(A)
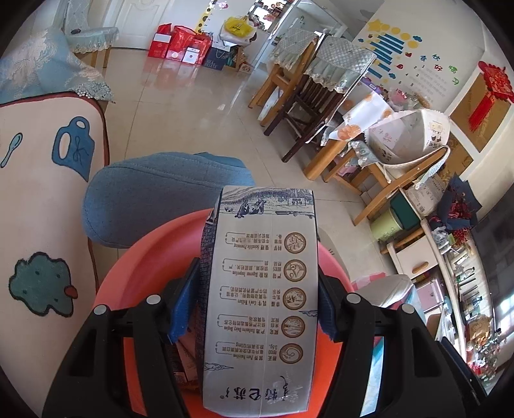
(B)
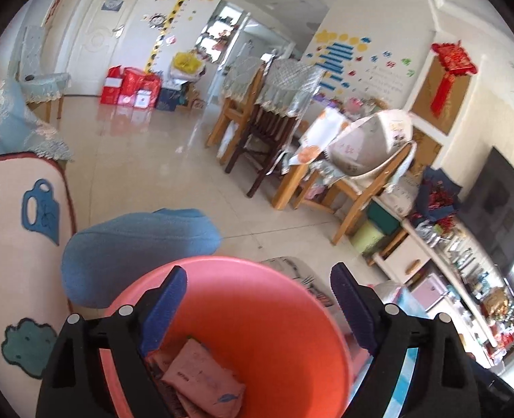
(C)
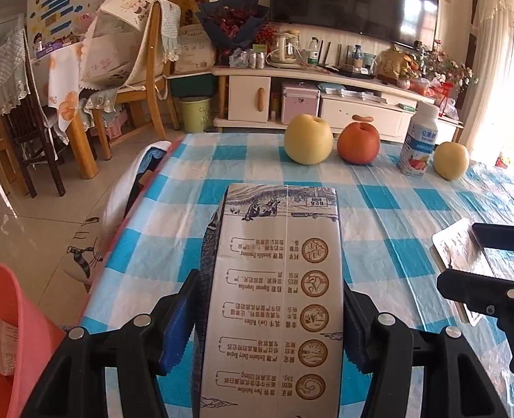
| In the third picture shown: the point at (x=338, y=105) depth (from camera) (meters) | 1.297 |
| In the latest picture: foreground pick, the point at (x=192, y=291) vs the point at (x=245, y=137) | point at (x=192, y=291) |
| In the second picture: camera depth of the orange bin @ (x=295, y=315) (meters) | 0.206 |
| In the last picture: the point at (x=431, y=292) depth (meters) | 0.195 |
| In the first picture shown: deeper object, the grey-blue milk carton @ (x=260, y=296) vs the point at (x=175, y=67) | point at (x=175, y=67) |
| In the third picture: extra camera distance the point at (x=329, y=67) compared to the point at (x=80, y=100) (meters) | 0.356 |
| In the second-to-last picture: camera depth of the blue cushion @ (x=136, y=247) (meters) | 0.217 |
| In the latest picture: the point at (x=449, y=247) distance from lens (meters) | 0.110 |
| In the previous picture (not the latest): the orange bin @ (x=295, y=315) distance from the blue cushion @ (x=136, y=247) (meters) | 0.201 |
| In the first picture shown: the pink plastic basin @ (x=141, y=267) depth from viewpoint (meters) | 0.105 |
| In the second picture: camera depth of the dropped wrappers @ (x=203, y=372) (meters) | 0.227 |
